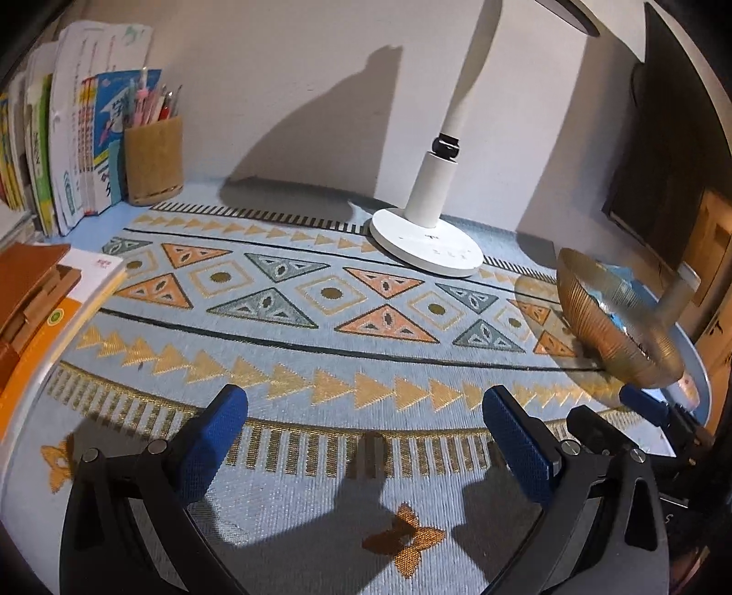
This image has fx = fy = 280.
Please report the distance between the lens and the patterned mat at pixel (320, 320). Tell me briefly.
The distance from the camera to the patterned mat at pixel (320, 320) is 21.4 cm.

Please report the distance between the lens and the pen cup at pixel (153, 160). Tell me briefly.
The distance from the camera to the pen cup at pixel (153, 160) is 26.7 cm.

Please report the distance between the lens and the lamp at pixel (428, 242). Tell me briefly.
The distance from the camera to the lamp at pixel (428, 242) is 33.4 cm.

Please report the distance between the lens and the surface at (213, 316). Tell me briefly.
The distance from the camera to the surface at (213, 316) is 18.9 cm.

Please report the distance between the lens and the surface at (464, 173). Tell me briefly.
The distance from the camera to the surface at (464, 173) is 39.5 cm.

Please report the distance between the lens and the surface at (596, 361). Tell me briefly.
The distance from the camera to the surface at (596, 361) is 26.4 cm.

